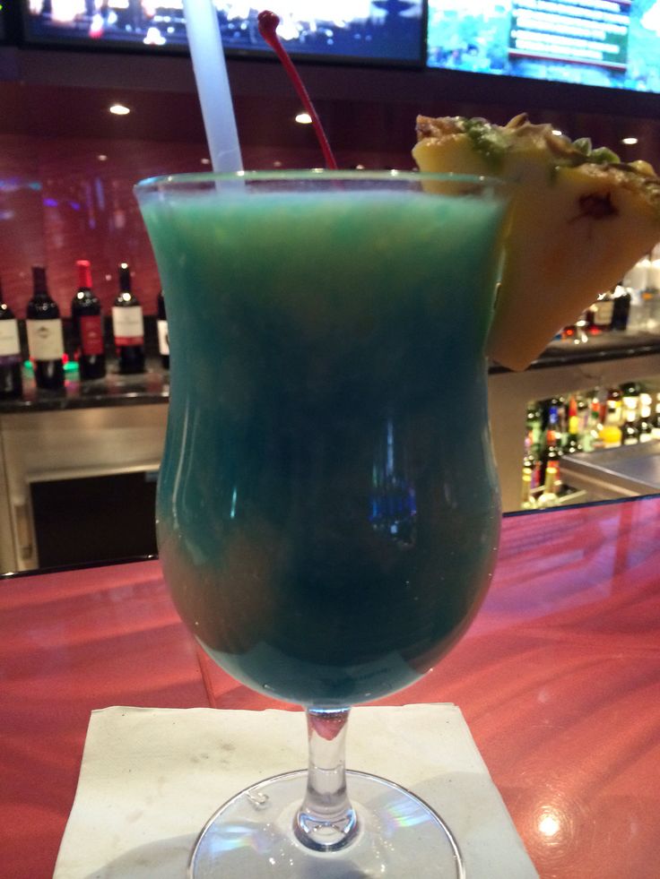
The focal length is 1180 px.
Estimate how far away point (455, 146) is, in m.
0.277
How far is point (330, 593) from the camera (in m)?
0.271
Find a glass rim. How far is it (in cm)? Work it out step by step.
Position in the image: (318, 176)
Edge pixels: (135, 184), (509, 181)
Span in pixels = √((509 - 135)² + (184 - 181)²) = 374 px
Physical span ≈ 8.3 cm
Depth = focal length × physical span / span in pixels = 1180 × 8.3 / 374 = 26.2 cm
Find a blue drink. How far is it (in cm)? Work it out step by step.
Position in the image: (327, 425)
Edge pixels: (309, 174), (331, 704)
Span in pixels = √((331 - 309)² + (704 - 174)²) = 530 px
Physical span ≈ 12.3 cm
Depth = focal length × physical span / span in pixels = 1180 × 12.3 / 530 = 27.4 cm
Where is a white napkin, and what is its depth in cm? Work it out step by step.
Position in the image: (251, 747)
Edge pixels: (79, 787), (488, 776)
Span in pixels = √((488 - 79)² + (787 - 776)²) = 409 px
Physical span ≈ 11.1 cm
Depth = focal length × physical span / span in pixels = 1180 × 11.1 / 409 = 32.0 cm
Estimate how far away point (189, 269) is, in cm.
27.8
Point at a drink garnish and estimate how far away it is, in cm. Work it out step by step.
Position in the image: (295, 79)
Edge pixels: (263, 11), (336, 168)
Span in pixels = √((336 - 263)² + (168 - 11)²) = 173 px
Physical span ≈ 4.5 cm
Depth = focal length × physical span / span in pixels = 1180 × 4.5 / 173 = 30.7 cm
